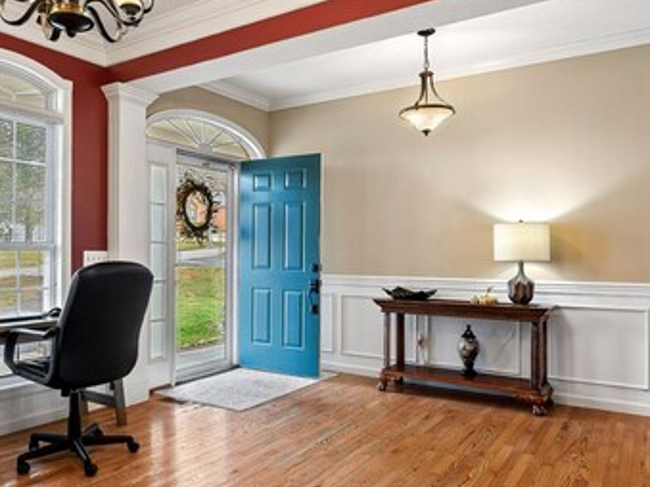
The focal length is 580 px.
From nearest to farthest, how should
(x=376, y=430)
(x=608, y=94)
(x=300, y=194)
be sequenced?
(x=376, y=430) < (x=608, y=94) < (x=300, y=194)

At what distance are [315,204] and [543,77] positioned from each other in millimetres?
2100

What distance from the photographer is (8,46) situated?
11.4ft

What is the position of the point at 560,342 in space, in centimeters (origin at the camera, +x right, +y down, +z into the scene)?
(178, 76, 462)

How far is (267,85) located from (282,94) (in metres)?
0.36

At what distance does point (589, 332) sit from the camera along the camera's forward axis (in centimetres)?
453

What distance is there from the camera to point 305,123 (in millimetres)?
5836

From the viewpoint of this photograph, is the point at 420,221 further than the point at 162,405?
Yes

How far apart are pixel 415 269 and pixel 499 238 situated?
0.95 meters

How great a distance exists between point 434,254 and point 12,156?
343 cm

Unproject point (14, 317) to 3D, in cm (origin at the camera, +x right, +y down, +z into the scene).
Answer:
(-179, 42, 314)

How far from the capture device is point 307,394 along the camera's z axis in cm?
470

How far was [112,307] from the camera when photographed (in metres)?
2.89

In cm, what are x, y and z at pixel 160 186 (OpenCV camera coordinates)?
(-143, -49, 482)

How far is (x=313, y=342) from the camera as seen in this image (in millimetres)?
5207

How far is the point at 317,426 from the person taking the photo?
383cm

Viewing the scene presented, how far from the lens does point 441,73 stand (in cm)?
509

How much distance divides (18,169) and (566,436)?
154 inches

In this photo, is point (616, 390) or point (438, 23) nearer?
point (438, 23)

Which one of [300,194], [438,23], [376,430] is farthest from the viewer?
[300,194]

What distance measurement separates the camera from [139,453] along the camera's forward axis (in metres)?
3.19

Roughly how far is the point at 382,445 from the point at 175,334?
220 centimetres

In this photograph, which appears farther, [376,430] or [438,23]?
[376,430]
